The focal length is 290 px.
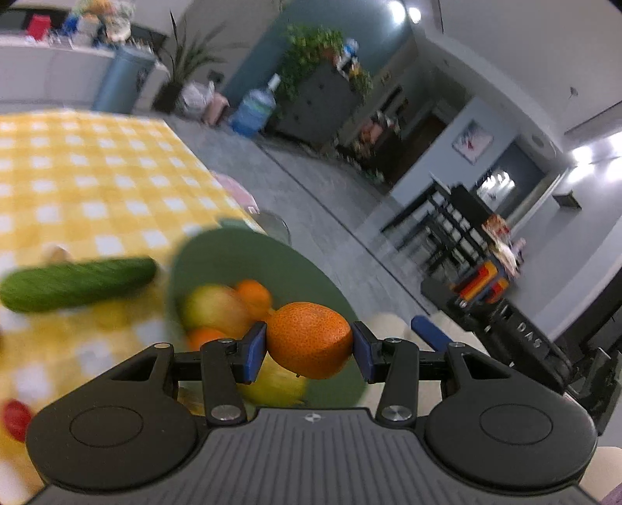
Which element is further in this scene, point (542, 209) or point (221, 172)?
point (542, 209)

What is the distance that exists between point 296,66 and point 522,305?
8.889 ft

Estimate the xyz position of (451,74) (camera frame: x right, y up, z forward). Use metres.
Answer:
(2.131, 2.875, 3.441)

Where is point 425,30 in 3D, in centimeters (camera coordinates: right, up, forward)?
(153.1, 313.3, 279.6)

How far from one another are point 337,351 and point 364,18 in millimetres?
3442

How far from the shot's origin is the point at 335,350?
129 mm

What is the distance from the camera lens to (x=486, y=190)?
3.967m

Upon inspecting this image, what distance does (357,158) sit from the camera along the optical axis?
190.17 inches

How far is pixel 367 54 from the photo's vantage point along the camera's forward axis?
2.863m

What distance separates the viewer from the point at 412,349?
9.6 cm

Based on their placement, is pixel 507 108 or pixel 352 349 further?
pixel 507 108

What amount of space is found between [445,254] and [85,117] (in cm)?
273.1

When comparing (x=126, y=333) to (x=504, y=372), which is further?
(x=126, y=333)

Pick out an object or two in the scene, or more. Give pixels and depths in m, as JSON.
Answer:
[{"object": "yellow checked tablecloth", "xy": [97, 171], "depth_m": 0.294}, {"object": "cucumber", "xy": [78, 283], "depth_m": 0.164}, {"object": "mandarin", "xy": [308, 340], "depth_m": 0.127}, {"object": "green bowl", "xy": [271, 256], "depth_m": 0.301}]

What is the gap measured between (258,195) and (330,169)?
6.275 feet

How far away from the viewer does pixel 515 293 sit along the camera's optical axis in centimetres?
198.5

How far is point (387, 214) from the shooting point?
3.506m

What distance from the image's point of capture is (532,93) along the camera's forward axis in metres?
2.355
